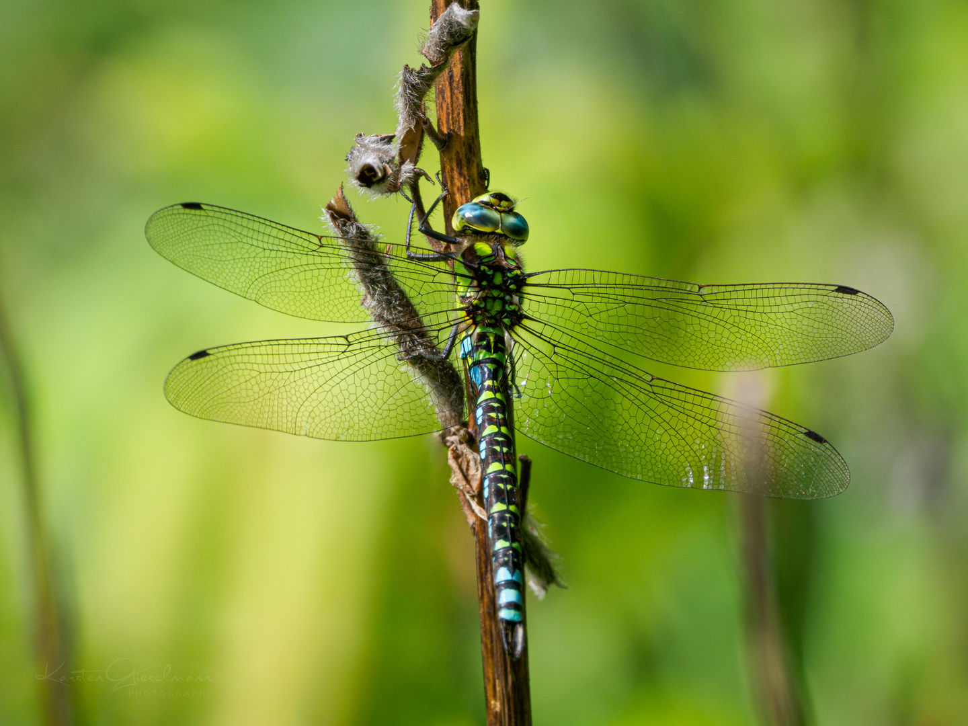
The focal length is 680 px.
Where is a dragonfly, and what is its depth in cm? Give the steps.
Pixel: (511, 354)
Edge pixels: (151, 244), (877, 343)
Size in the image = √((877 - 151)² + (343 - 244)²) = 733 px
Actual size ≈ 10.4 cm
Depth = focal length × actual size / size in the image = 680 × 10.4 / 733 = 9.6 cm
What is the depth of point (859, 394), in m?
0.119
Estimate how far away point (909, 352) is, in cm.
12.0
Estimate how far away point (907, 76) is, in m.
0.132
